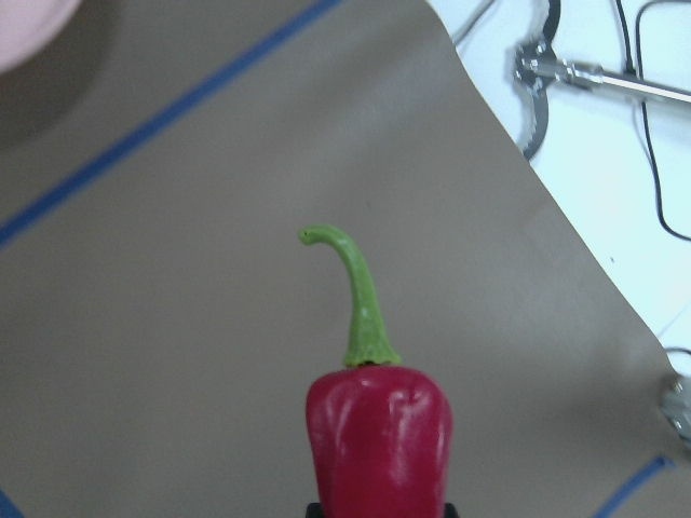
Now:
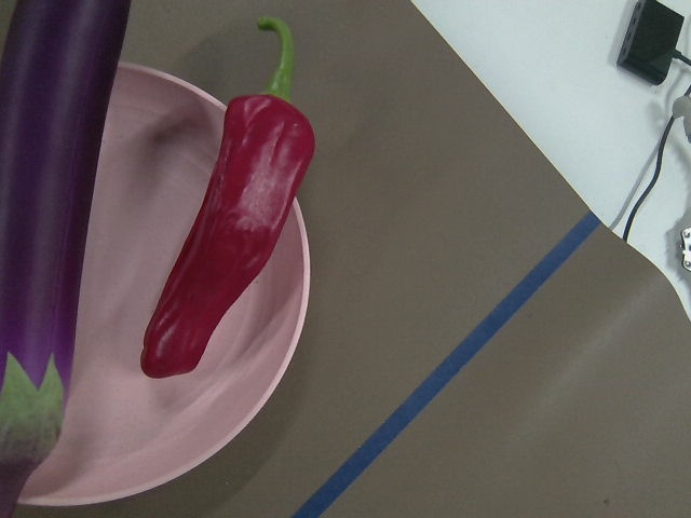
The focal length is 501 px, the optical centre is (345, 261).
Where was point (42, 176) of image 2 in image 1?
out of view
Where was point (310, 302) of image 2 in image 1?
out of view
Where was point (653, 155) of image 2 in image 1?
out of view
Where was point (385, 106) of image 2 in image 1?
out of view
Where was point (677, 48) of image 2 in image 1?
out of view
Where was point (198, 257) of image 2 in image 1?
out of view
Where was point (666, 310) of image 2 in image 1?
out of view
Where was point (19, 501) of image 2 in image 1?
out of view
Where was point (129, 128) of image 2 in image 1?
out of view
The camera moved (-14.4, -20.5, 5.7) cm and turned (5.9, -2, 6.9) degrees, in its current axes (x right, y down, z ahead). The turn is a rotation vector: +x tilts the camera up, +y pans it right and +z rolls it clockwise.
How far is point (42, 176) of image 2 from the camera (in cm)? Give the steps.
In image 1: out of view, so can't triangulate
Depth by eye ≈ 19.6 cm
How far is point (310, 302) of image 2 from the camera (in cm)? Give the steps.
In image 1: out of view, so can't triangulate
Depth by eye ≈ 27.1 cm
